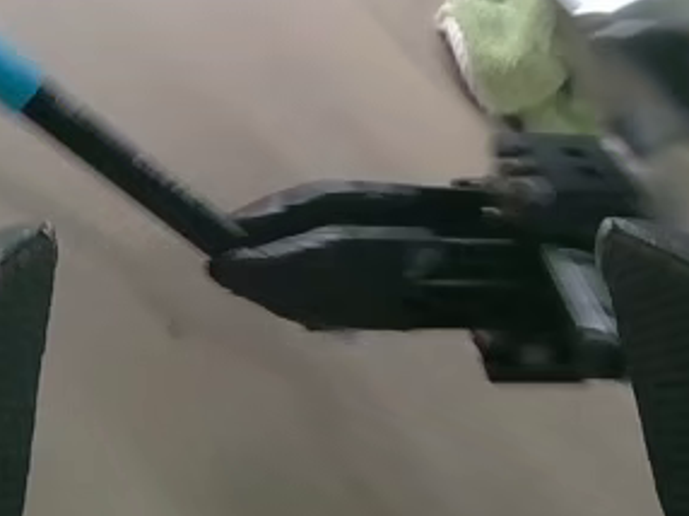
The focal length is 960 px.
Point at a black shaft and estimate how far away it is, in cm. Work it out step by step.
Pixel: (51, 112)
Opposite edges: (34, 97), (232, 247)
Size in the image = √((232 - 34)² + (247 - 97)²) = 248 px
True size ≈ 6.3 cm
Depth = focal length × true size / size in the image = 960 × 6.3 / 248 = 24.4 cm
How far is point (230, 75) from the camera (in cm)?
37.2
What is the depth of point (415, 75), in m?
0.502
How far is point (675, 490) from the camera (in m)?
0.086
